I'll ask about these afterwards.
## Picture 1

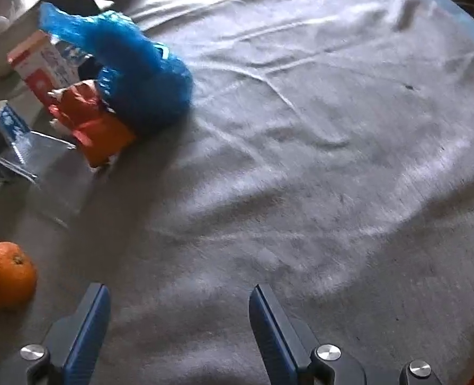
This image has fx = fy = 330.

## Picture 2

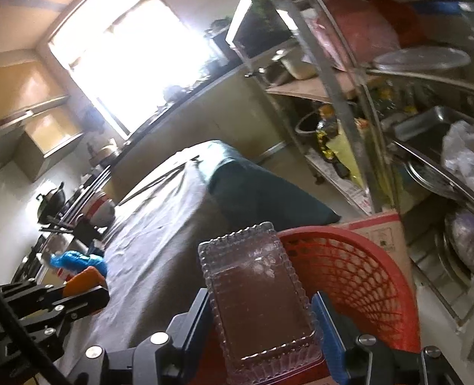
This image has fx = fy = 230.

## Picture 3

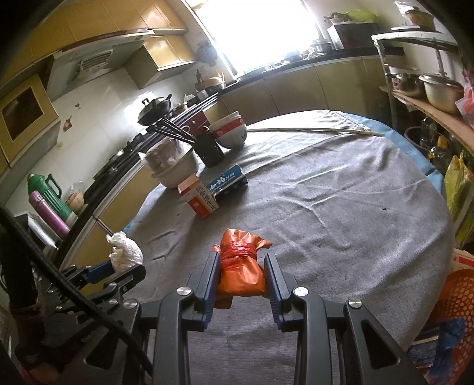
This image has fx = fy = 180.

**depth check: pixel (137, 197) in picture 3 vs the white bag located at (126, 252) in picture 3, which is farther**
Pixel (137, 197) in picture 3 is the farther one.

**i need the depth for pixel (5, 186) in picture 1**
The camera is 10.1 in from pixel (5, 186) in picture 1.

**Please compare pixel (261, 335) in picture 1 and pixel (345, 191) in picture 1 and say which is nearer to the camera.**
Closer: pixel (261, 335) in picture 1

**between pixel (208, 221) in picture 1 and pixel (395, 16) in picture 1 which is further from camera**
Pixel (395, 16) in picture 1 lies farther out.

